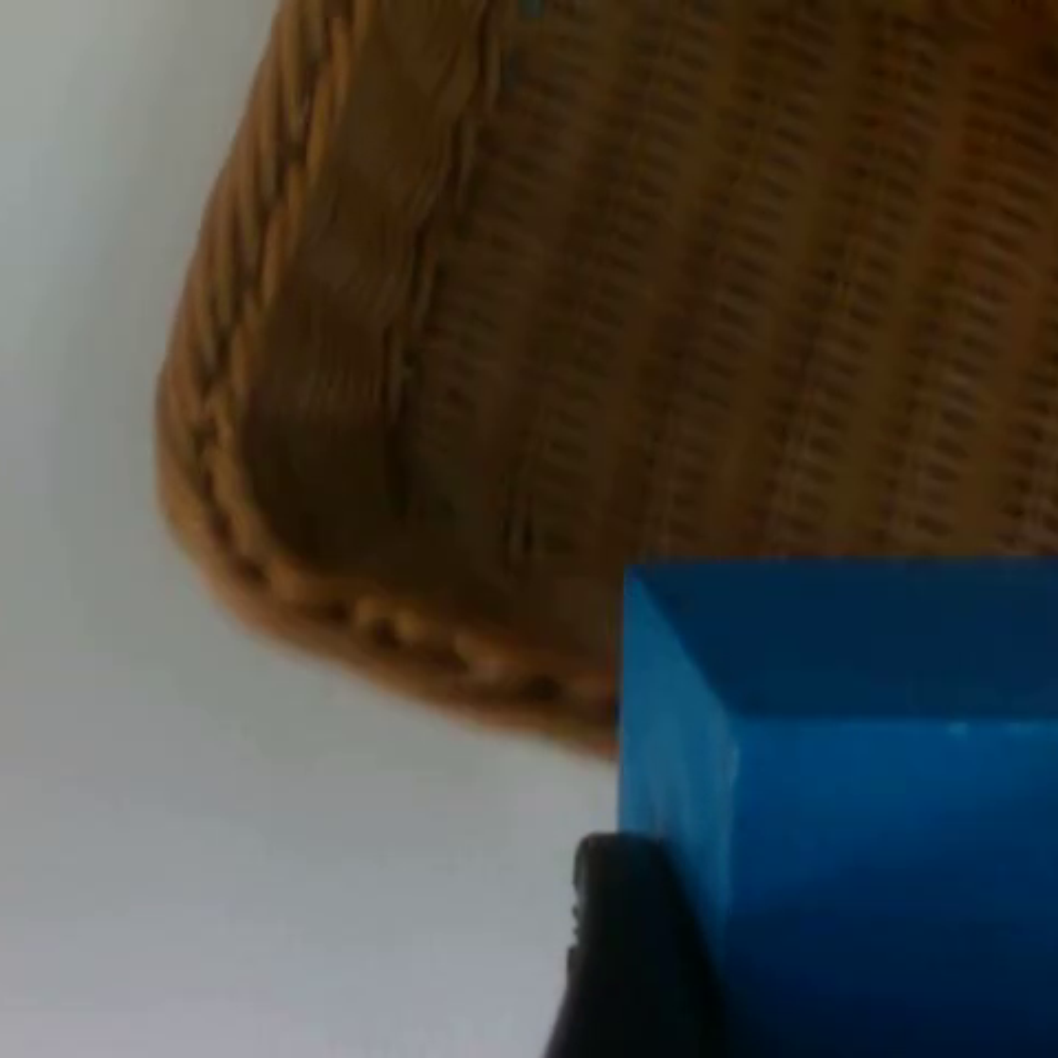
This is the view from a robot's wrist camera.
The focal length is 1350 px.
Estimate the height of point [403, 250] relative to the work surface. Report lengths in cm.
Point [403, 250] is 1.8 centimeters above the work surface.
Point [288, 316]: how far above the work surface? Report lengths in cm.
Point [288, 316] is 5.5 centimeters above the work surface.
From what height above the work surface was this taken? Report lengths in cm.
The camera is 26.6 centimeters above the work surface.
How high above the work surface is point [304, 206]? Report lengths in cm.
Point [304, 206] is 6.2 centimeters above the work surface.
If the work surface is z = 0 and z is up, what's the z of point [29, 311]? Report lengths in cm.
Point [29, 311] is 0.0 centimeters above the work surface.
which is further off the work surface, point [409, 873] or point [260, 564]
The one that's higher is point [260, 564].
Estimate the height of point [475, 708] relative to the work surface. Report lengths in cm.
Point [475, 708] is 6.2 centimeters above the work surface.
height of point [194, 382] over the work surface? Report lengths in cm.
Relative to the work surface, the height of point [194, 382] is 6.4 centimeters.
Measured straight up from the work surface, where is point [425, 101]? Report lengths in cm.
Measured up from the work surface, point [425, 101] is at 2.8 centimeters.
